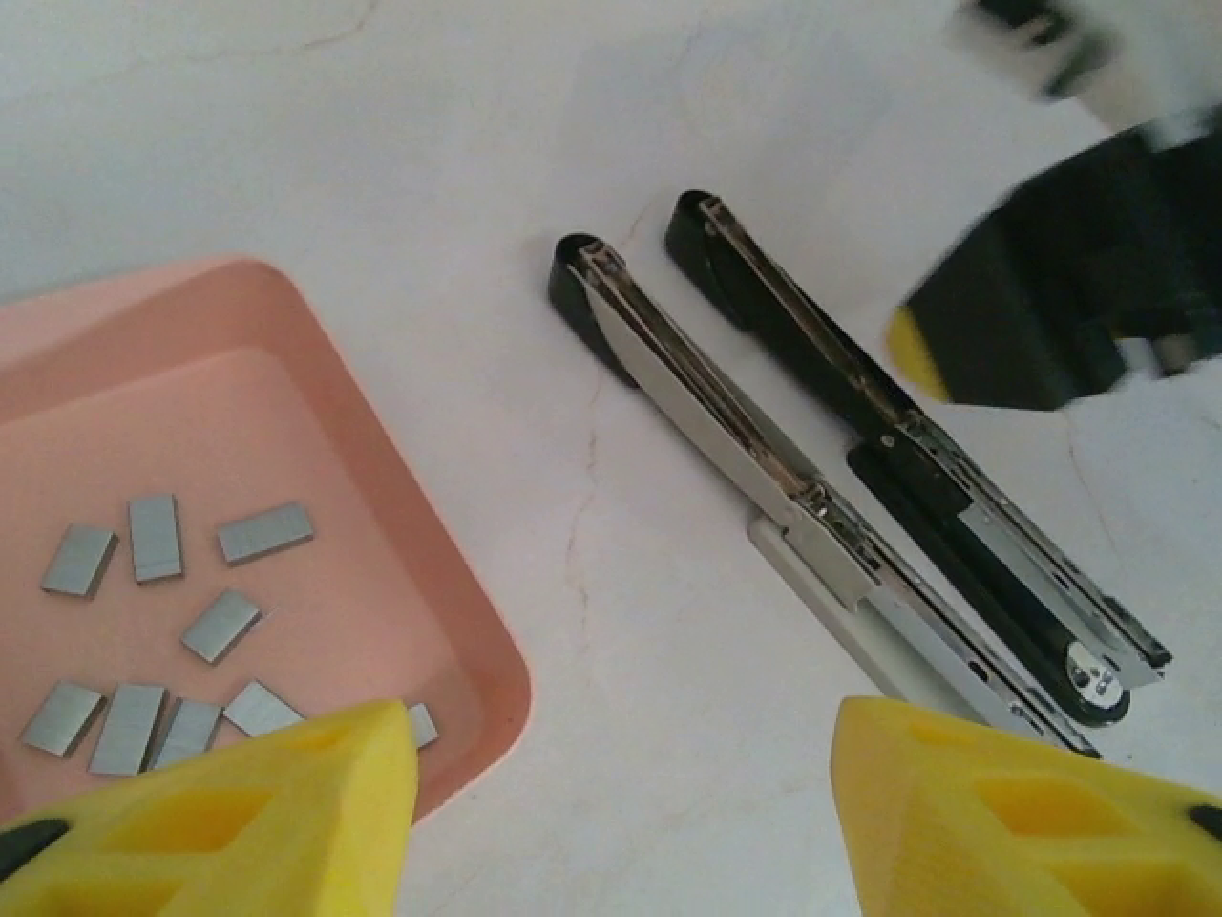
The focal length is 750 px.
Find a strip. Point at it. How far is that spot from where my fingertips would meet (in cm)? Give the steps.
Where the fingertips would meet: at (624, 737), depth ≈ 9.4 cm
Strip: at (69, 707), depth ≈ 20.3 cm
Forward = object depth - fingertip depth = 20.3 - 9.4 = 10.9 cm
Right of the fingertips ≈ -15.0 cm
Down from the fingertips ≈ 3.4 cm
Distance = √(forward² + right² + down²) = √(10.9² + (-15.0)² + 3.4²) = 18.9 cm
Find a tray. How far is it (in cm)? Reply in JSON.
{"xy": [188, 381], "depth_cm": 25.9}
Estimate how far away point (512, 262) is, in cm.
32.8
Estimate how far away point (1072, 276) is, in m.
0.200
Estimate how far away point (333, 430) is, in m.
0.260
